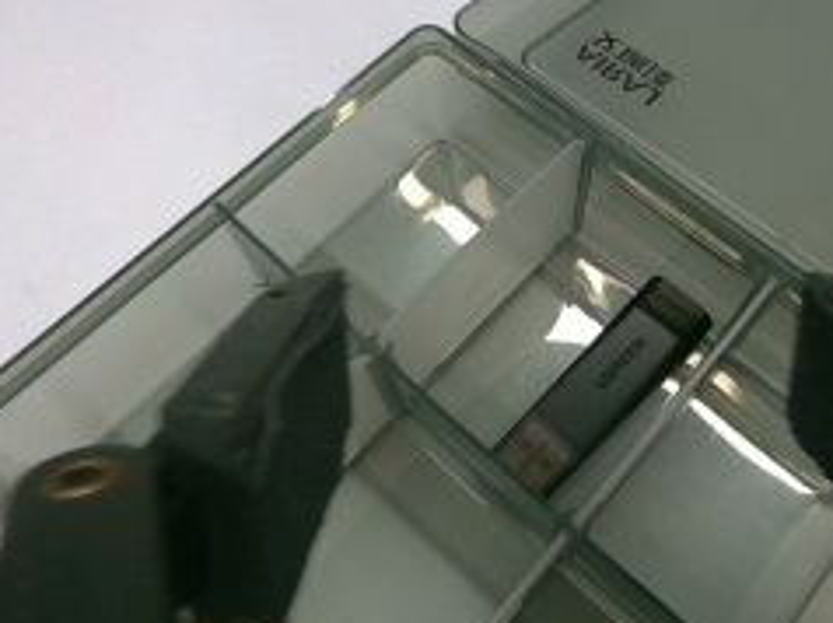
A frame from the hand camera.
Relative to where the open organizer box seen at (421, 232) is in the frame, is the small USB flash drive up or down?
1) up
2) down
2
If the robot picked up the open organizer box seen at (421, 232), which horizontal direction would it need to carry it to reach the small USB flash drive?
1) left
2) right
2
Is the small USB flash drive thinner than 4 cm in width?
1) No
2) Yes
2
